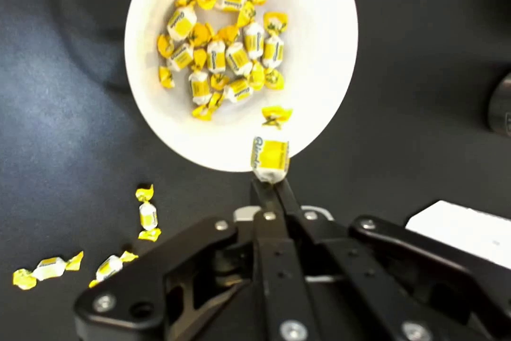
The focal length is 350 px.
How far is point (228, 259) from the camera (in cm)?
12.2
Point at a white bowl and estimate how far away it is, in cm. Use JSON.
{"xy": [213, 143], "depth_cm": 27.4}
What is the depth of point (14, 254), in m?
0.32
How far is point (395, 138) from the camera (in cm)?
39.0
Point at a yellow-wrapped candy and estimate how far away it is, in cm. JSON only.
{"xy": [167, 82], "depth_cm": 27.6}
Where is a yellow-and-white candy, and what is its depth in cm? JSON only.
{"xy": [236, 56], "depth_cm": 27.9}
